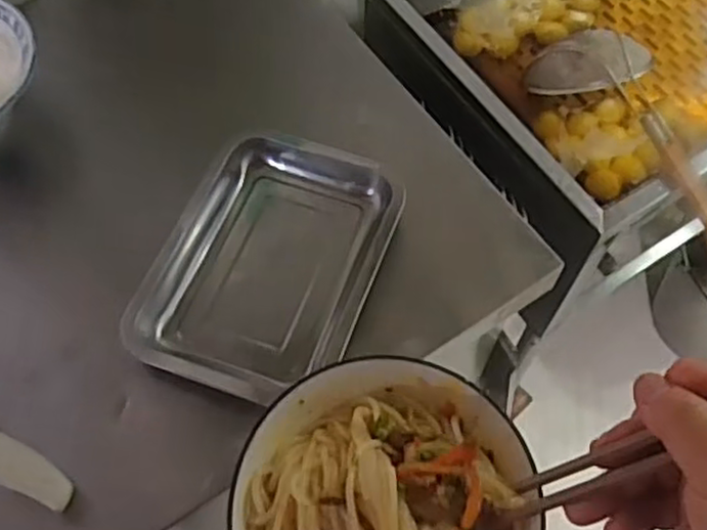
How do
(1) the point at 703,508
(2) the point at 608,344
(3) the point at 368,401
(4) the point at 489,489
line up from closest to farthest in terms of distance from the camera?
1. (1) the point at 703,508
2. (4) the point at 489,489
3. (3) the point at 368,401
4. (2) the point at 608,344

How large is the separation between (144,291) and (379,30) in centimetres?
59.1

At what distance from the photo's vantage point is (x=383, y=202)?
684 millimetres

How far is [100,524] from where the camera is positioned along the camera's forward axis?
0.581m

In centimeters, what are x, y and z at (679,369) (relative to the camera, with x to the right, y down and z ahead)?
(14.7, 4.7, 32.0)

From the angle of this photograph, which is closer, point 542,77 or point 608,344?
point 542,77

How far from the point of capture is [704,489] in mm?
286

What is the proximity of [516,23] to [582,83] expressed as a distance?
13.9 cm

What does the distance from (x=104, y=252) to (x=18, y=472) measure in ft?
1.218

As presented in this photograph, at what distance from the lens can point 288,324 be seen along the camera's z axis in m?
0.650

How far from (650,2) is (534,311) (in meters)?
0.508

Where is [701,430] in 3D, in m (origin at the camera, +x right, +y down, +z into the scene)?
(0.142, 0.067, 0.290)

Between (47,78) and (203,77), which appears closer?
(47,78)

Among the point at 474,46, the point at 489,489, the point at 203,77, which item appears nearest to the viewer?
the point at 489,489

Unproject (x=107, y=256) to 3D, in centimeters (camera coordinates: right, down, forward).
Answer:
(-30.1, -1.1, 89.8)

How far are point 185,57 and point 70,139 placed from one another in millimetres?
180

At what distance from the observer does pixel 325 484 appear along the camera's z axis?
0.347m

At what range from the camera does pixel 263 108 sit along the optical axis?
3.387 feet

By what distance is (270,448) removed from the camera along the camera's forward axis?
0.363 metres

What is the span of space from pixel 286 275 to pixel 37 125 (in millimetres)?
364

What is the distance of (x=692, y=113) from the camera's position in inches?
38.56

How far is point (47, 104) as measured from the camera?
827mm

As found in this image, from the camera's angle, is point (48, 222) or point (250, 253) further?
point (48, 222)
